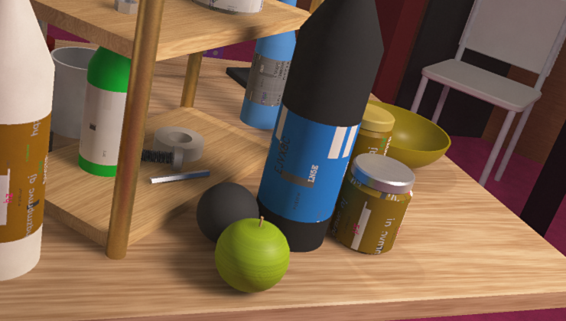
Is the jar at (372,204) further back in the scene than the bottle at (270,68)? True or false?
False
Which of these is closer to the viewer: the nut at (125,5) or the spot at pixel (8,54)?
the spot at pixel (8,54)
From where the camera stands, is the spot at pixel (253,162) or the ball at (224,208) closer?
The ball at (224,208) is in front.
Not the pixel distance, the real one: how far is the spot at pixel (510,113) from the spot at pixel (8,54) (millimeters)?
I'd say 2237 mm.
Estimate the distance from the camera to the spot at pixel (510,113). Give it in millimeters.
Looks like 2387 mm.
